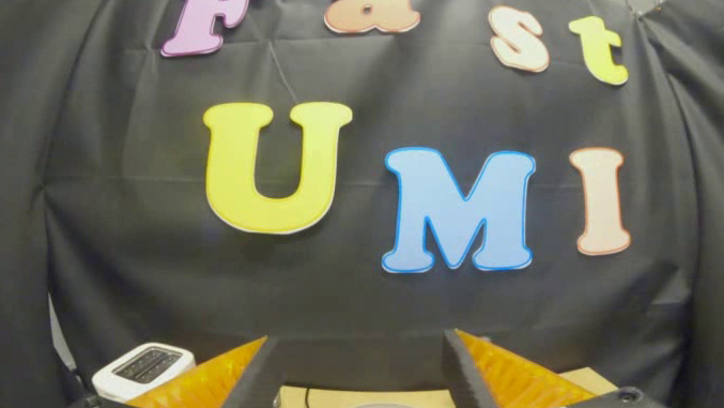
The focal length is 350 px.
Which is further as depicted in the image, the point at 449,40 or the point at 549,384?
the point at 449,40

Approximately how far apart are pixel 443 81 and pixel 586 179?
45.6cm

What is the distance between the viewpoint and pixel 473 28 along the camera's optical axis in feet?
2.488

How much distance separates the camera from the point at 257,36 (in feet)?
2.397

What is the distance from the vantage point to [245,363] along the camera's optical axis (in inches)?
4.82

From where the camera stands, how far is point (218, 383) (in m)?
0.101

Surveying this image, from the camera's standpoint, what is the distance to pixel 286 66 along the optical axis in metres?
0.729

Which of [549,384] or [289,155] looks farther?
[289,155]

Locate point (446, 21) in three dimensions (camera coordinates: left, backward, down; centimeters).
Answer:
(-22.5, -75.7, -53.5)

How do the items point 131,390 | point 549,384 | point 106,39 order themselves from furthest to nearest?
point 106,39
point 131,390
point 549,384

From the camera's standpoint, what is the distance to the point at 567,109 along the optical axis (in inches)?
29.34

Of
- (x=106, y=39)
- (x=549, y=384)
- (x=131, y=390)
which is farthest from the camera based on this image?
(x=106, y=39)

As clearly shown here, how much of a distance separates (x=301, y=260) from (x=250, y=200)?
0.181 meters

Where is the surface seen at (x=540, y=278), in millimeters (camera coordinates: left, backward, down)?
(-431, -729, 209)

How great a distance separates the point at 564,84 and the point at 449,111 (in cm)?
36.6

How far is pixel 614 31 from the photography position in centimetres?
78.9

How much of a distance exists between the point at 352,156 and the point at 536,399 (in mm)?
673

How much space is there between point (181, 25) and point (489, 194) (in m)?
0.932

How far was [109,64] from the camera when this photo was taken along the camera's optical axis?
2.183 feet

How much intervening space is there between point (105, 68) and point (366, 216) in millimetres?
832

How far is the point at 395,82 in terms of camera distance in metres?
0.736

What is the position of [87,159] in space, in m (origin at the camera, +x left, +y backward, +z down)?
(0.694, -0.652, -0.120)
